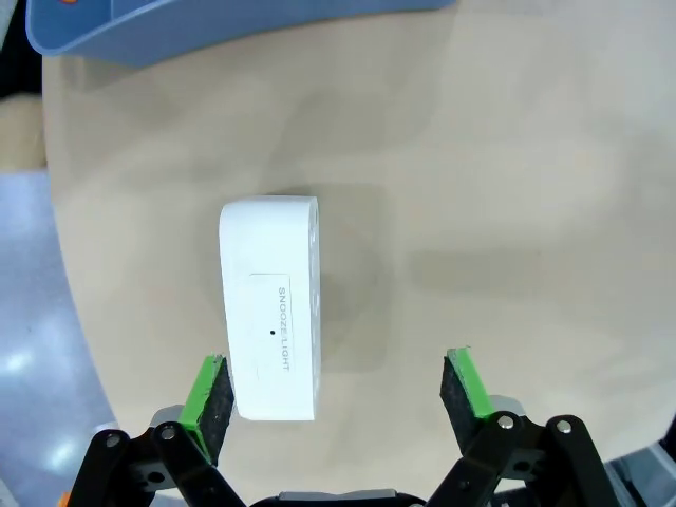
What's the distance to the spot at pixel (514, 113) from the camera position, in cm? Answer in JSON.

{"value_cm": 22.9}

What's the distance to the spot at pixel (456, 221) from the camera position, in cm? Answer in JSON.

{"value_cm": 24.9}

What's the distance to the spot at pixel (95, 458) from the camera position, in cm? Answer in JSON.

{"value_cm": 7.4}

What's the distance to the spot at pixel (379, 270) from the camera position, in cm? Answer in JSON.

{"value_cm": 26.0}

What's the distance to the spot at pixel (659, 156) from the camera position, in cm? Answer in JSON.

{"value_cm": 22.6}

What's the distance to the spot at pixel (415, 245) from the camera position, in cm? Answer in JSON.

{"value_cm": 25.5}

